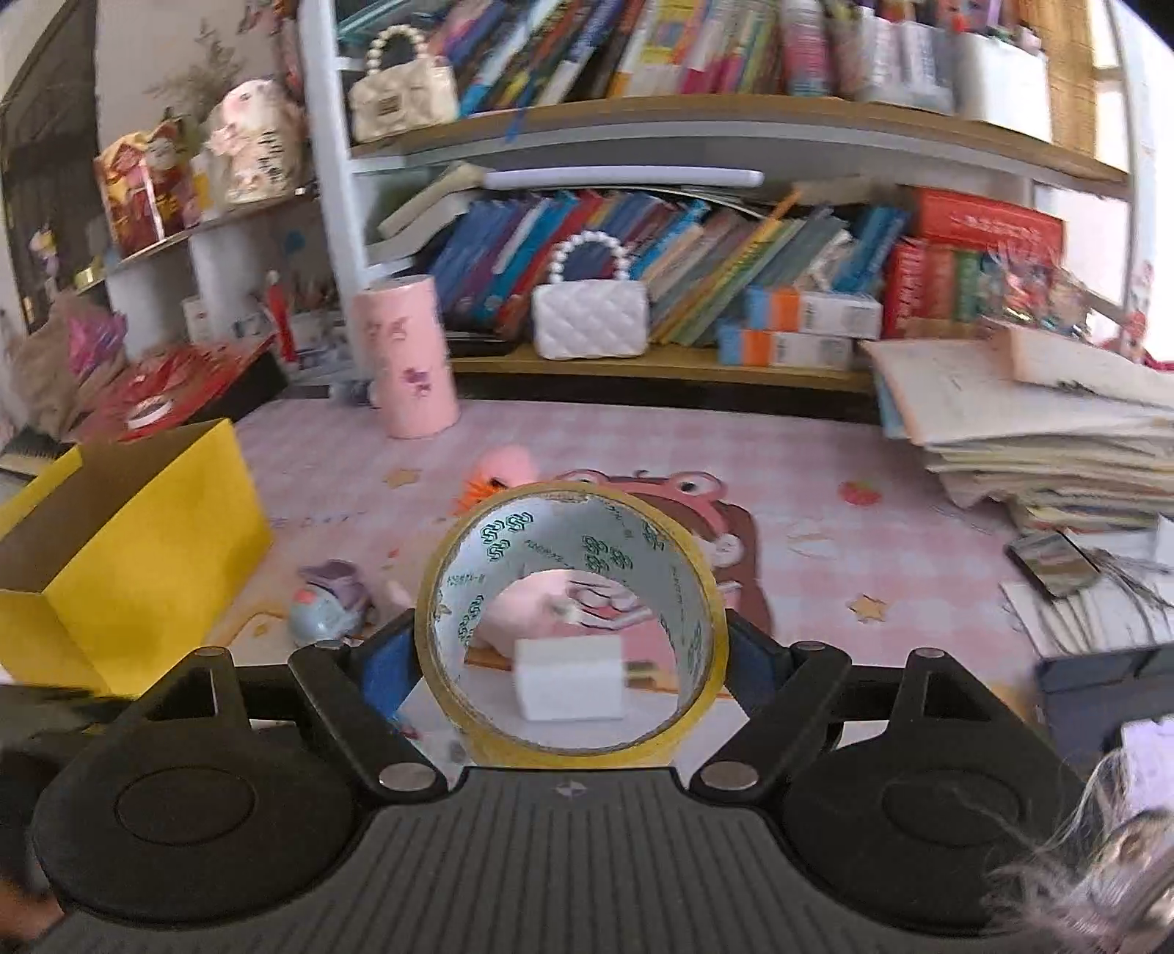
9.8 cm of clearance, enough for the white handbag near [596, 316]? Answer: no
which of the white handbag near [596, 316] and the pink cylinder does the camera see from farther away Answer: the white handbag
